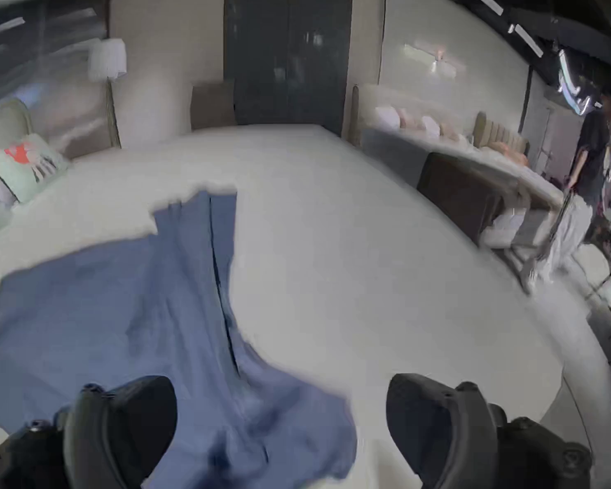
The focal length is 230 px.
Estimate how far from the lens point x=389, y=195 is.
56 centimetres
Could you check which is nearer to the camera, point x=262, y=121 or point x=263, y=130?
point x=263, y=130
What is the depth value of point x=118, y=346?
18 centimetres
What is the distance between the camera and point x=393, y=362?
21 centimetres
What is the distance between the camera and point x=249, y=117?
252 centimetres
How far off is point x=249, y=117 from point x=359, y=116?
132 centimetres
